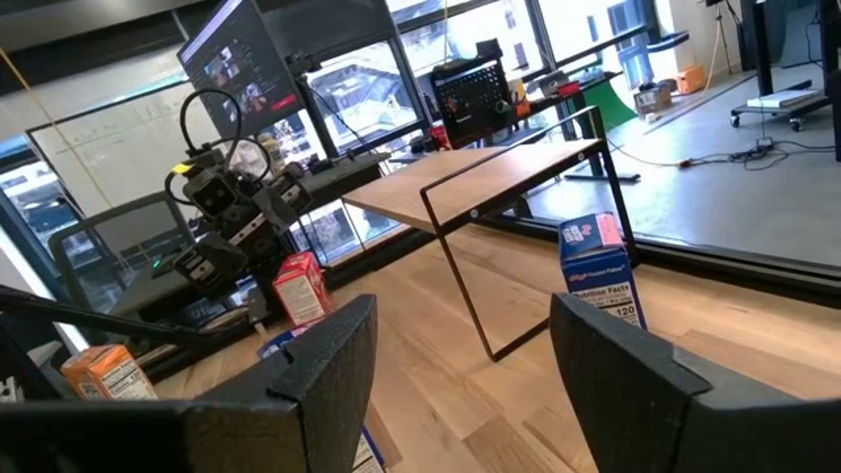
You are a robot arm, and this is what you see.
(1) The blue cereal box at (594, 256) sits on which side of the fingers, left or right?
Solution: right
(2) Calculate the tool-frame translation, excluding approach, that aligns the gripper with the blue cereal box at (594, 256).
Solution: right 3.7 inches / down 2.0 inches
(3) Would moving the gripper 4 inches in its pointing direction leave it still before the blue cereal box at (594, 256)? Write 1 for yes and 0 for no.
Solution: 1
